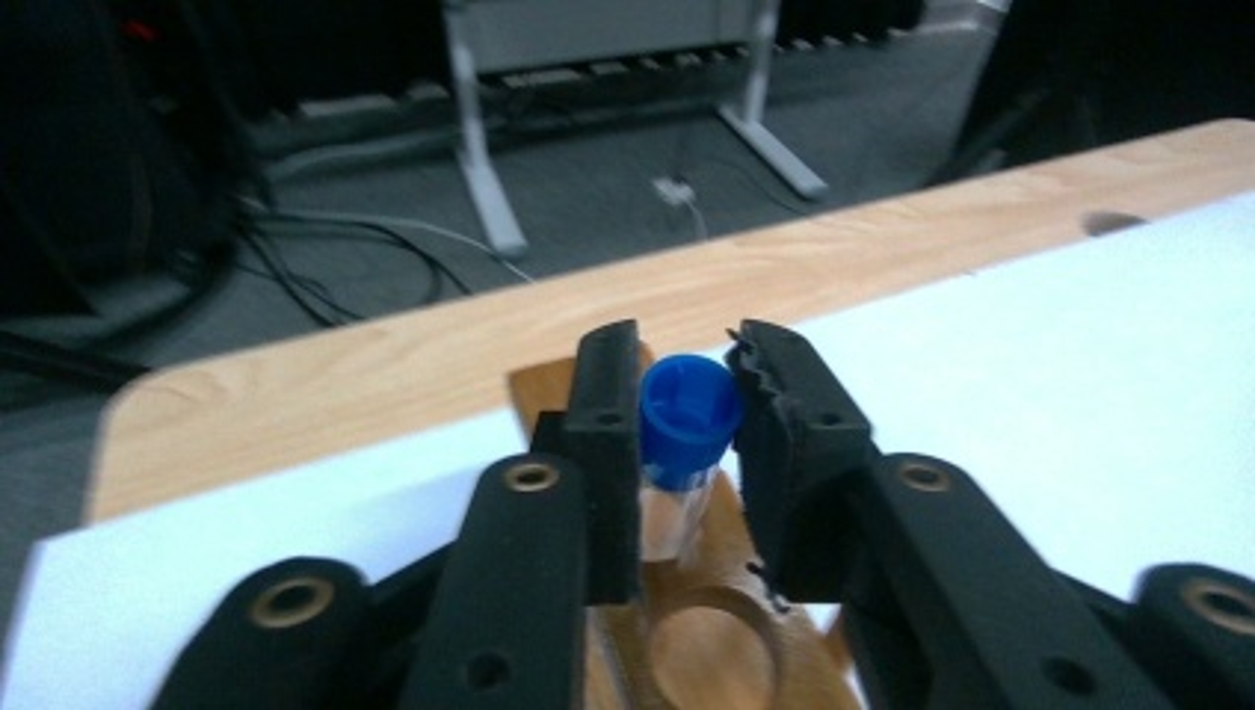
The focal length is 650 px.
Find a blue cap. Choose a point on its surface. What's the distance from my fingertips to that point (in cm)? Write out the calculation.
Where the fingertips would meet: at (682, 398), depth: about 11.4 cm
Blue cap: at (691, 400), depth: about 9.1 cm
Forward = object depth - fingertip depth = 9.1 - 11.4 = -2.3 cm
Right of the fingertips: about -0.1 cm
Down from the fingertips: about -0.1 cm
Distance = sqrt(forward^2 + right^2 + down^2) = sqrt((-2.3)^2 + (-0.1)^2 + (-0.1)^2) = 2.3 cm
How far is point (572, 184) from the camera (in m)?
1.571
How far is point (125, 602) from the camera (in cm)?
19.8
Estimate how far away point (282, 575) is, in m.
0.061
